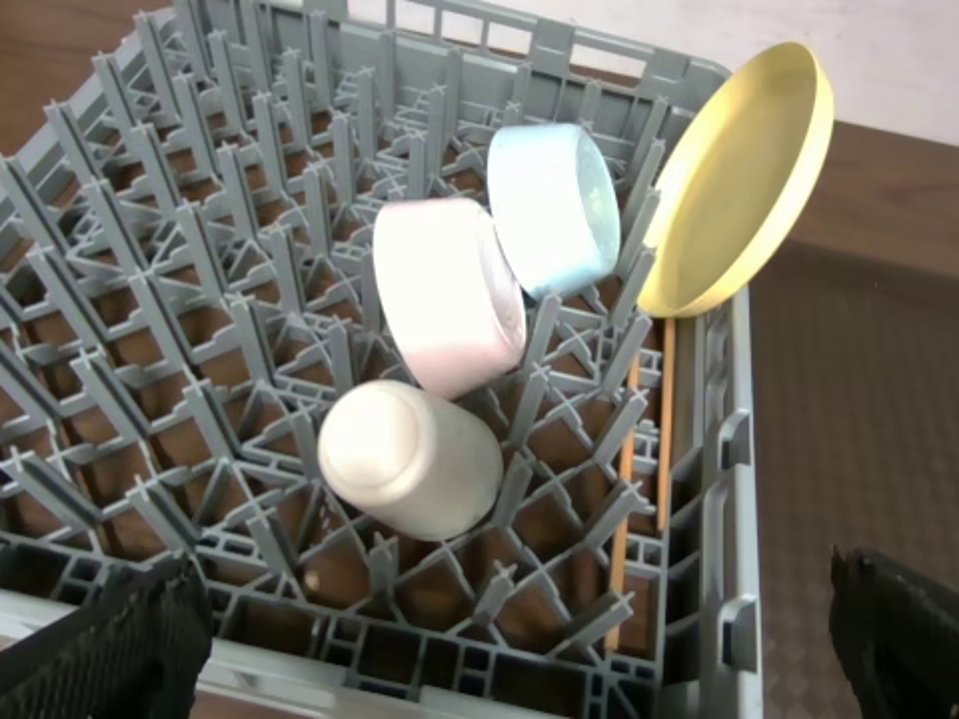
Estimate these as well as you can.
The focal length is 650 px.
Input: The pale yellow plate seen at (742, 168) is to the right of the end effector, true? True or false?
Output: true
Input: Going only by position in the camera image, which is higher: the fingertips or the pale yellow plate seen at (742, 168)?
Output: the pale yellow plate seen at (742, 168)
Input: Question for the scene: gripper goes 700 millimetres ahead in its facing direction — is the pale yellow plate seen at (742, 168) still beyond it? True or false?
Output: false
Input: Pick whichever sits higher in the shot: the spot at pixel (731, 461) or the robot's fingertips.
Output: the spot at pixel (731, 461)
